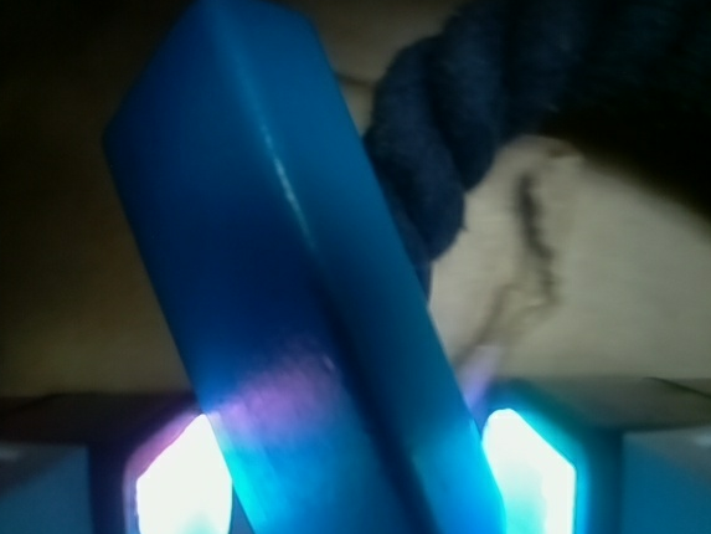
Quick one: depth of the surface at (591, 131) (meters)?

I'd say 0.073 meters.

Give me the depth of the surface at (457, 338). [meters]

0.075 meters from the camera.

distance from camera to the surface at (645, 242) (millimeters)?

The depth is 72 millimeters.

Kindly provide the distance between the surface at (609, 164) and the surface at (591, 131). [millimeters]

I'd say 7 millimeters.

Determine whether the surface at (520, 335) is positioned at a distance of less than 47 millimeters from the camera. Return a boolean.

False

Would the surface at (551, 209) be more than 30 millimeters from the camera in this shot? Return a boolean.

True

